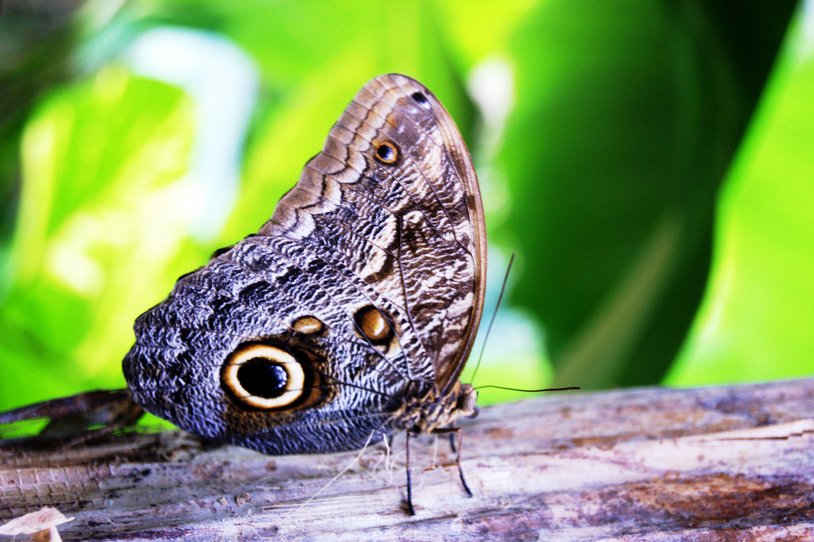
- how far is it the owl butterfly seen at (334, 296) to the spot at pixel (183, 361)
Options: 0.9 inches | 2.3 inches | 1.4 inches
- 1.4 inches
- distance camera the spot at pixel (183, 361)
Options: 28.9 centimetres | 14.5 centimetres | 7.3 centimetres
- 14.5 centimetres
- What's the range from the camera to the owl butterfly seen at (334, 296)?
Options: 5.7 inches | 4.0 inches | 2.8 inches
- 5.7 inches
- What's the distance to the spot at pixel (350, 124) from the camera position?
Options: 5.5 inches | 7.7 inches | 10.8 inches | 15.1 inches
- 5.5 inches
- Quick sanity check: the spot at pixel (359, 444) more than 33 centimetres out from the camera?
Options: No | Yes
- No
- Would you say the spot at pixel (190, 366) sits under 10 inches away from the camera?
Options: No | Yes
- Yes
